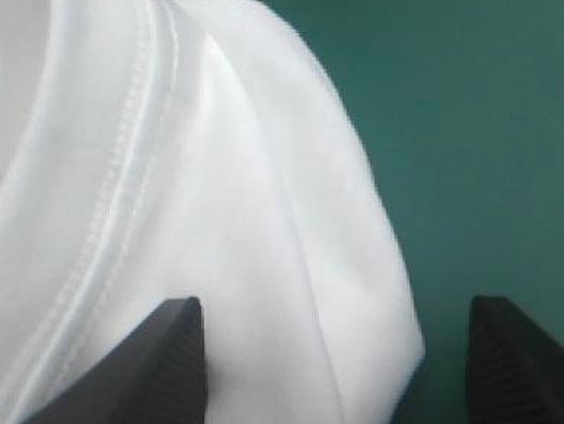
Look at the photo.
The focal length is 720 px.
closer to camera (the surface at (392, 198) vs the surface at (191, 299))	The surface at (191, 299).
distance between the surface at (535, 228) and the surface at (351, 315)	0.051m.
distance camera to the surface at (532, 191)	0.163m.
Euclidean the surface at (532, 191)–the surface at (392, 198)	0.032m.
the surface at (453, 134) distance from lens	0.171m.
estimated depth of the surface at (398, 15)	0.181m.
